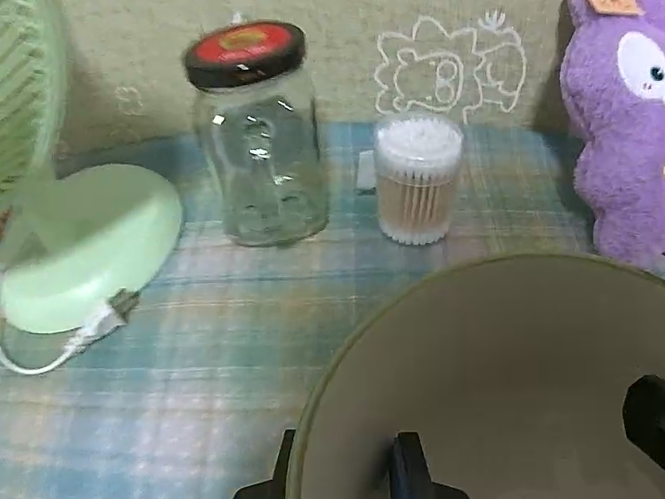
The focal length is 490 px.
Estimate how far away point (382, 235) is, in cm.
33.9
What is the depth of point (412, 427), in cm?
12.9
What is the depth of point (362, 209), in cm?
35.6
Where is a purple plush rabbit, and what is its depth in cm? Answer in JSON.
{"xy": [648, 126], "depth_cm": 26.1}
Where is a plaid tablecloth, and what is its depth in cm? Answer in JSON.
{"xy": [151, 399], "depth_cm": 27.2}
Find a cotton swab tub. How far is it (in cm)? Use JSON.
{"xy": [417, 182], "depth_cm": 28.7}
